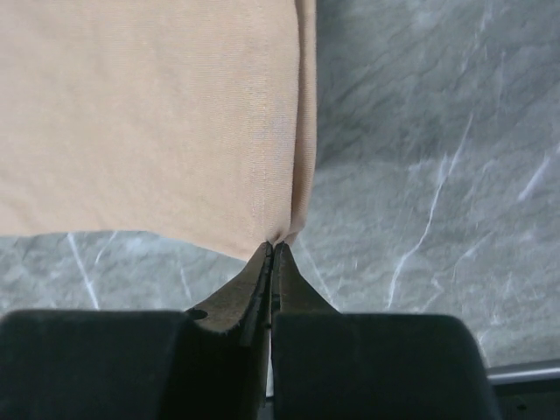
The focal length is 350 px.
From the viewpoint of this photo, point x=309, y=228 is 207 millimetres away.
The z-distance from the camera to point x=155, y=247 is 227 millimetres.
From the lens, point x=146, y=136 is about 186 millimetres away.
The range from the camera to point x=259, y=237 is 211 millimetres.
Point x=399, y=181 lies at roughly 187 millimetres from the camera.
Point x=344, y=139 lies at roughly 179 millimetres from the camera.
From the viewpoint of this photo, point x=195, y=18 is 156 millimetres away.
